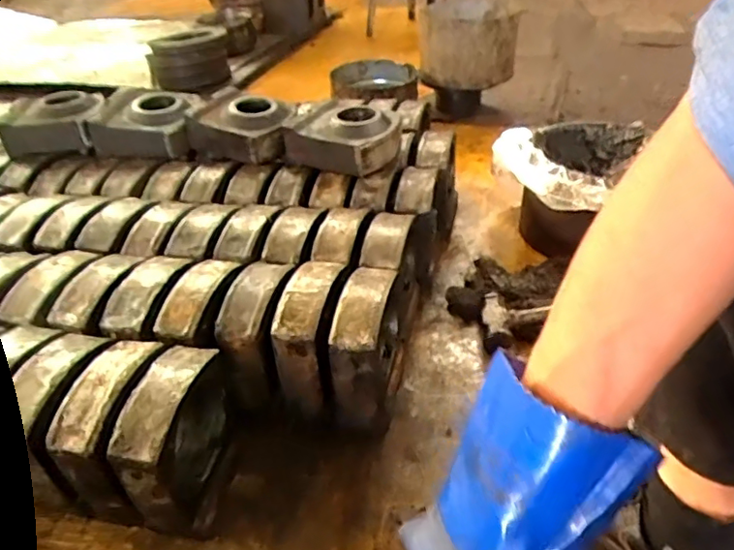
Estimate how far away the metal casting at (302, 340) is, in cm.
80.2
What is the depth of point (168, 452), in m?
0.652
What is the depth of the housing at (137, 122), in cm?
117.0
